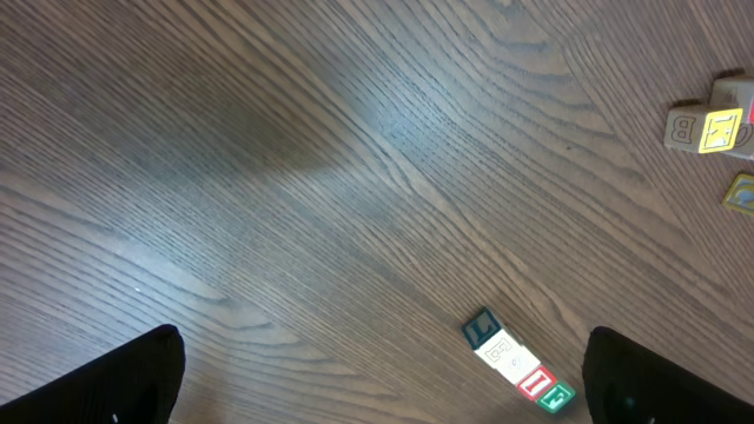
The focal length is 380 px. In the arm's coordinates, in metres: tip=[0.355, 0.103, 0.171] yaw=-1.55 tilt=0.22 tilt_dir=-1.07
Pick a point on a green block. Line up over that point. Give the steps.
Green block: pixel (561, 393)
Going straight down, the gripper lands at: (325, 172)
Gap right in the image ≈ 0.202 m
Gap up in the image ≈ -0.205 m
Image right, in the arm's axes = (cos(yaw), sin(yaw)) = (cos(-1.55), sin(-1.55)) = (0.021, -1.000)
Image up, in the arm's axes = (-sin(yaw), cos(yaw)) = (1.000, 0.021)
Move = gap right · image right + gap up · image up = 0.202 · (0.021, -1.000) + (-0.205) · (1.000, 0.021) = (-0.201, -0.206) m
Goal = tip + move = (0.355, 0.103) + (-0.201, -0.206) = (0.154, -0.103) m
Length of the move = √((-0.201)² + (-0.206)²) = 0.288 m
Already lined up (within 0.02 m)? 0.288 ≥ 0.02, so no
